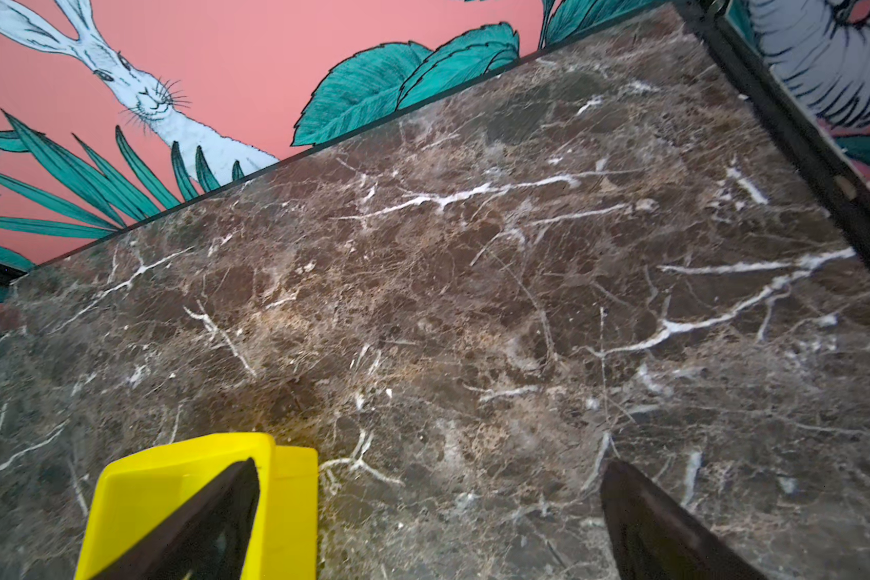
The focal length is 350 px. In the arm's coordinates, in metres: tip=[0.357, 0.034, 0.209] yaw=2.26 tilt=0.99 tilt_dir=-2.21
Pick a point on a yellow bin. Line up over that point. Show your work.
Yellow bin: at (145, 484)
Going straight down, the gripper lands at: (513, 474)
Offset right in the picture ≈ -0.322 m
Offset up in the picture ≈ -0.005 m
Picture right, in the arm's axes = (cos(yaw), sin(yaw)) = (cos(2.26), sin(2.26)) = (-0.636, 0.772)
Picture up, in the arm's axes = (-sin(yaw), cos(yaw)) = (-0.772, -0.636)
Move = offset right × picture right + offset up × picture up = -0.322 × (-0.636, 0.772) + (-0.005) × (-0.772, -0.636) = (0.209, -0.245) m
New position = tip + move = (0.357, 0.034) + (0.209, -0.245) = (0.566, -0.211) m
Length of the move = √(0.209² + (-0.245)²) = 0.322 m
Lined up before the move (within 0.02 m)? 0.322 ≥ 0.02, so no
